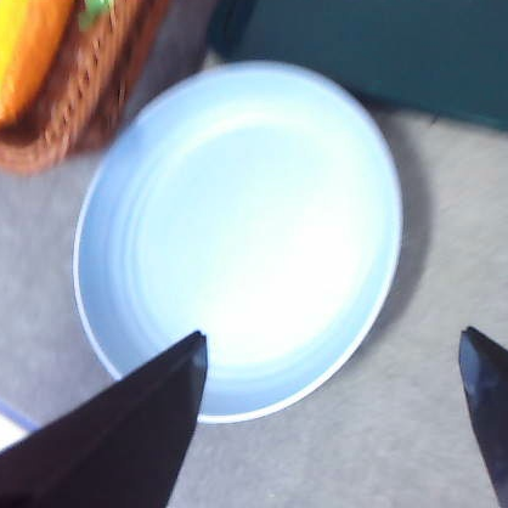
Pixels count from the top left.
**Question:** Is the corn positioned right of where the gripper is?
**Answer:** no

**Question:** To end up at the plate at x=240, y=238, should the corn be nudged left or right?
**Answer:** right

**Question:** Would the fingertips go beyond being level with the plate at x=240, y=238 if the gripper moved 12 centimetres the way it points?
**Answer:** no

